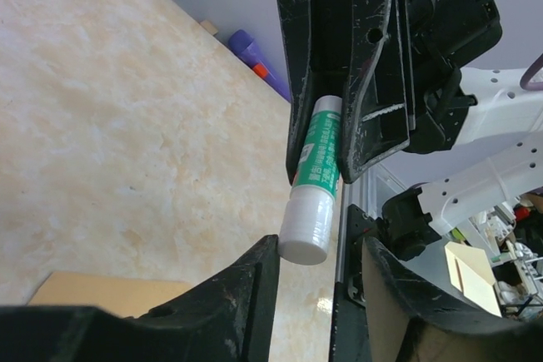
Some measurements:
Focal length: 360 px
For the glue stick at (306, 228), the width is 1.8 centimeters.
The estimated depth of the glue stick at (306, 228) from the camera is 13.4 centimeters.
